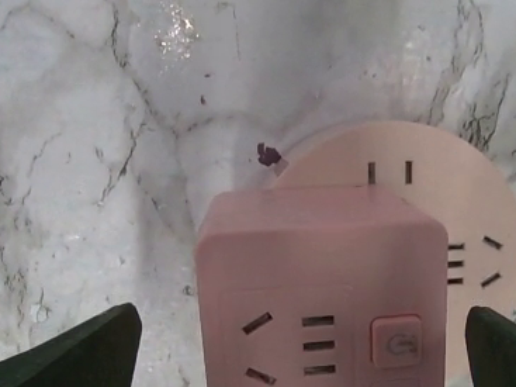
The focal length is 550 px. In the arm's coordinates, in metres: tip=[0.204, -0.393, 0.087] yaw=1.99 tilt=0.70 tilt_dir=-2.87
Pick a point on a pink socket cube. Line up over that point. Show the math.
Pink socket cube: pixel (294, 270)
Spot straight below the gripper: (301, 318)
Offset right in the image ≈ -0.003 m
Offset up in the image ≈ 0.019 m
Image right, in the arm's axes = (cos(yaw), sin(yaw)) = (cos(1.99), sin(1.99)) = (-0.407, 0.913)
Image up, in the arm's axes = (-sin(yaw), cos(yaw)) = (-0.913, -0.407)
Move = offset right × image right + offset up × image up = -0.003 × (-0.407, 0.913) + 0.019 × (-0.913, -0.407) = (-0.016, -0.010) m
Target = tip + move = (0.204, -0.393) + (-0.016, -0.010) = (0.188, -0.403) m
Distance to move = √((-0.016)² + (-0.010)²) = 0.019 m
Lined up already (within 0.02 m)? 0.019 < 0.02, so yes
